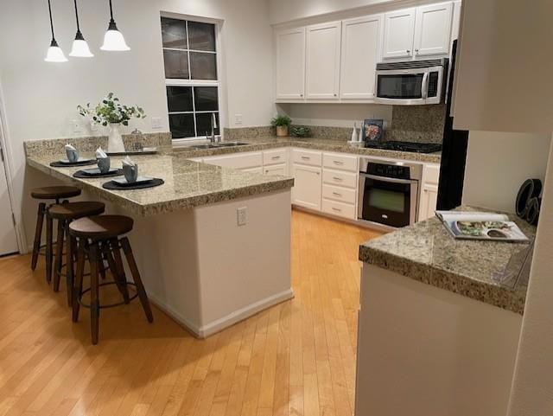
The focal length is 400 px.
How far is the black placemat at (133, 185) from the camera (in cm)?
229.1
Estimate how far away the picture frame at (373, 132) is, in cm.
454.7
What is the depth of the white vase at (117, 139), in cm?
377.0
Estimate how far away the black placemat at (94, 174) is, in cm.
268.2
